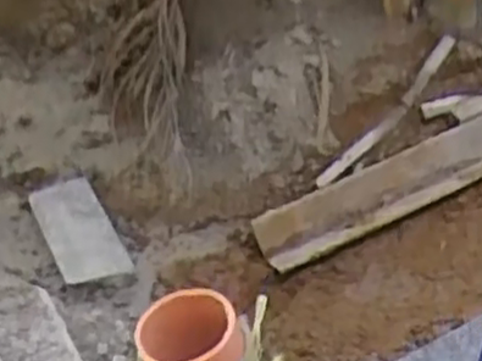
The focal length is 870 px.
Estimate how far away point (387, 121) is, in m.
1.010
